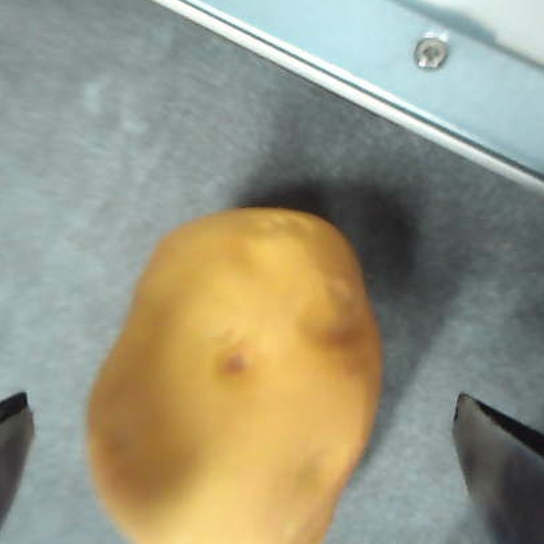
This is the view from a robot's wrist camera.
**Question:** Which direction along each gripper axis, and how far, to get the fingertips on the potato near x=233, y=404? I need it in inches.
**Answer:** 0.1 left, 0.4 up and 0.6 back

